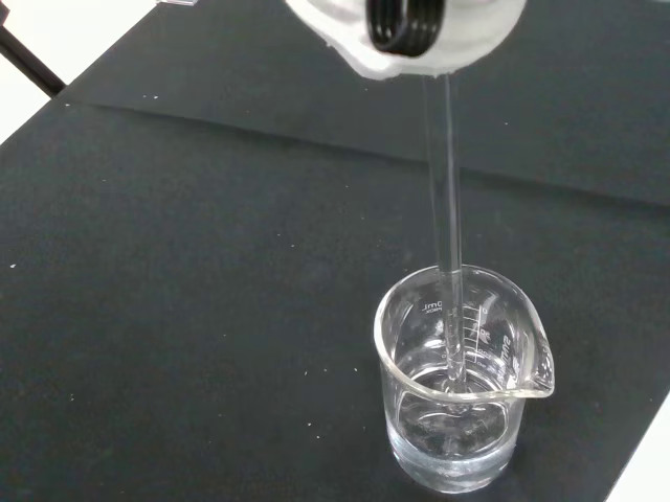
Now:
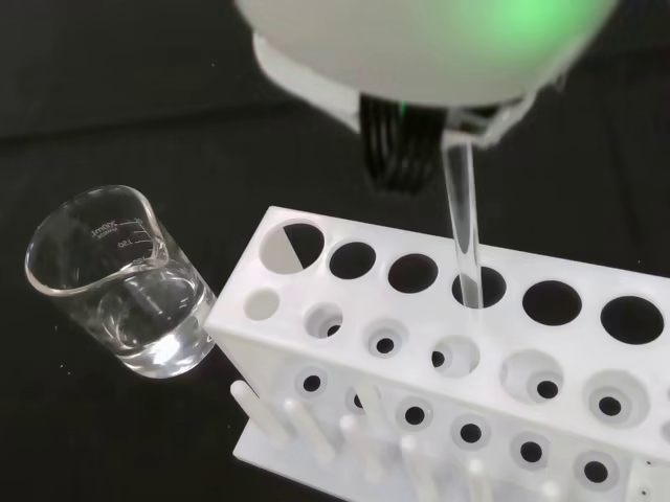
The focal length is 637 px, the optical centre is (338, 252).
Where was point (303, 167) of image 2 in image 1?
[617, 280]
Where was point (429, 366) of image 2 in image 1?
out of view
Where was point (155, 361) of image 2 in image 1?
[444, 473]
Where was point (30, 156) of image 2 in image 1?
[292, 163]
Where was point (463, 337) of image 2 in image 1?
out of view
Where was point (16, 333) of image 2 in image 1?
[260, 363]
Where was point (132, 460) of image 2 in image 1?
out of view
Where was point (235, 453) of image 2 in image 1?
out of view
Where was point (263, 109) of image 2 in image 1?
[567, 192]
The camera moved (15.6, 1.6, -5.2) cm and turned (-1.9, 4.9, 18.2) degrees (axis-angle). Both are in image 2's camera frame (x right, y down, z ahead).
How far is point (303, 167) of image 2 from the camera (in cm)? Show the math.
Same point in image 1: (617, 280)
Lens distortion: small
With the camera's turn undone = (617, 280) rotated by (1.9, -4.9, -18.2) degrees = (547, 181)
Parallax in x = 547 - 303 = 244 px
Pixels from centre = 547 - 338 = 209 px
Depth = (focal length * move right - pixels from centre * move ahead) / parallax = (637 * 15.6 - 209 * (-5.2)) / 244 = (9937.2 - (-1086.8)) / 244 = 11024 / 244 = 45.2 cm
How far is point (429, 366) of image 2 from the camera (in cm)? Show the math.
Same point in image 1: out of view, so can't triangulate
Depth ≈ 24.9 cm
